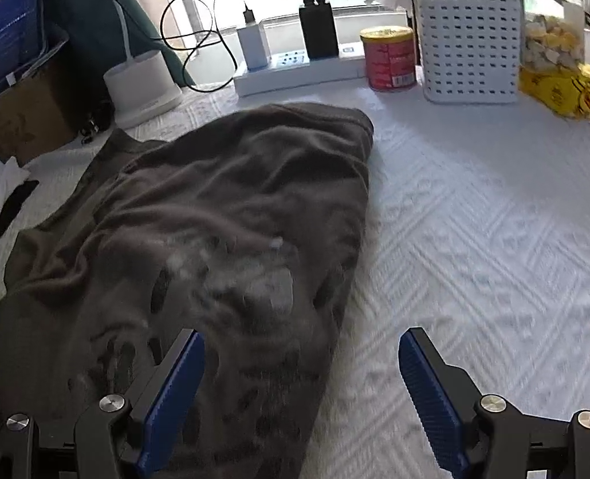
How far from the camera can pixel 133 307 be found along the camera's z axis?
180 millimetres

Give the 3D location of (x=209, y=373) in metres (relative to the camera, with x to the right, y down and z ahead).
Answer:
(-0.038, 0.058, 0.144)

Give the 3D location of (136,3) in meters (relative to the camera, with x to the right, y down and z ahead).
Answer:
(-0.219, -0.323, 0.371)

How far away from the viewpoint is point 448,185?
22.1 cm

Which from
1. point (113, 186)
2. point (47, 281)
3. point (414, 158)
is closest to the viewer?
point (47, 281)

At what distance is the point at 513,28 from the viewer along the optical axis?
22.5 centimetres

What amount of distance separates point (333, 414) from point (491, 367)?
0.074 metres

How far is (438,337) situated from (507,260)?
63 mm

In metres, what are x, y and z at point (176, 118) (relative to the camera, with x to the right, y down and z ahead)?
(-0.146, -0.149, 0.403)

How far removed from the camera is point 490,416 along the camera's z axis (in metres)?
0.067

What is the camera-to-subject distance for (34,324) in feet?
0.610

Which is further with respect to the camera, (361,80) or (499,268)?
(361,80)

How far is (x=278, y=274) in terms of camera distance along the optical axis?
0.182 meters

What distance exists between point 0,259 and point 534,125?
549 millimetres

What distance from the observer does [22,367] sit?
0.164 meters

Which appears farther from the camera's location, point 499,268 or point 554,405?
point 499,268

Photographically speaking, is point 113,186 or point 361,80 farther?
point 361,80

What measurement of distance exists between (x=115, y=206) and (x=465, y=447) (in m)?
0.269

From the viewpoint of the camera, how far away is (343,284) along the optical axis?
0.549 feet

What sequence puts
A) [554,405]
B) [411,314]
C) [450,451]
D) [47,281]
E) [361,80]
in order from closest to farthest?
[450,451], [554,405], [411,314], [47,281], [361,80]

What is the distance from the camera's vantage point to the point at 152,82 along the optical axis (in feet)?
1.423

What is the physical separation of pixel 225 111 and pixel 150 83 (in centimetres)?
15.1

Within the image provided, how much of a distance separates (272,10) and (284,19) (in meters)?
0.104
